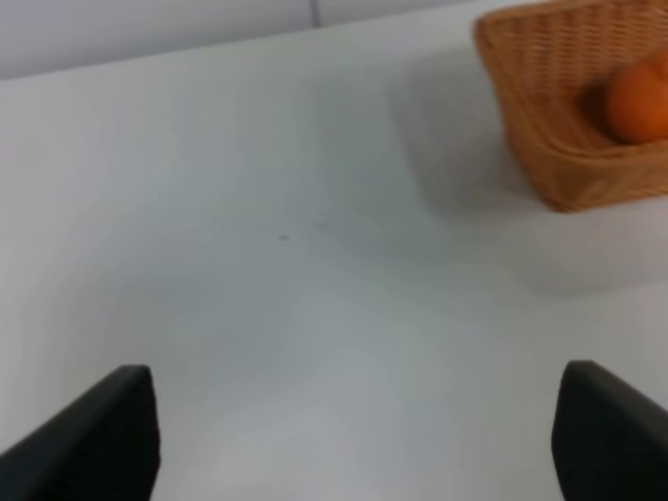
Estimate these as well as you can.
- basket position in the image: <542, 137>
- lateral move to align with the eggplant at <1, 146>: not visible
